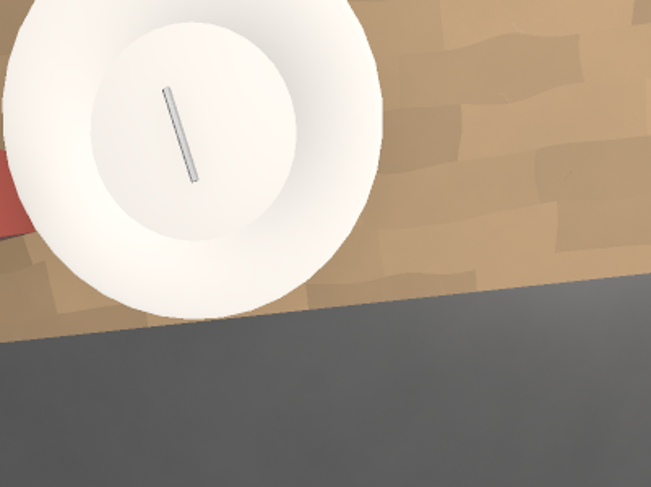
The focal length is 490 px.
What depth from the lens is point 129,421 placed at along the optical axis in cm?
25.2

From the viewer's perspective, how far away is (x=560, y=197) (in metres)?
0.27

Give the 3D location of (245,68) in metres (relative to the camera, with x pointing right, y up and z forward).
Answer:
(-0.039, 0.082, 0.241)

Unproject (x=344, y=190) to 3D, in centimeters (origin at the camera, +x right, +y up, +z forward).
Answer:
(0.7, 2.4, 24.3)

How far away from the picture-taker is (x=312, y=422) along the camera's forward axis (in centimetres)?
26.5

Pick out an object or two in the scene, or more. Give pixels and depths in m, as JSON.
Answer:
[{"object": "plate", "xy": [237, 99], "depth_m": 0.242}]

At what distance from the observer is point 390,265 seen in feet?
0.86

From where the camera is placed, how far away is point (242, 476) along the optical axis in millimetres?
263

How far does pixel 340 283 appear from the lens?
0.26 metres

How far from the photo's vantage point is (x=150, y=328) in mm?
249

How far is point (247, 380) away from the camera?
25.8 centimetres
